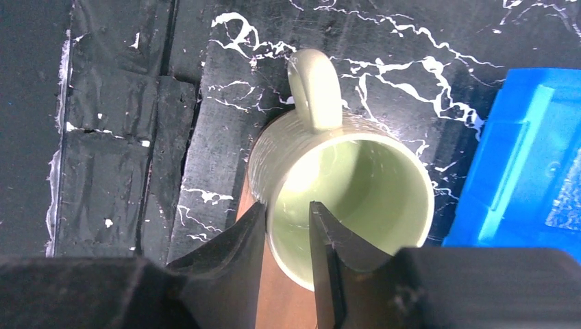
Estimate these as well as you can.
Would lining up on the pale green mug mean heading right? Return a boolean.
true
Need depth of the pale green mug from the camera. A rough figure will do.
9 inches
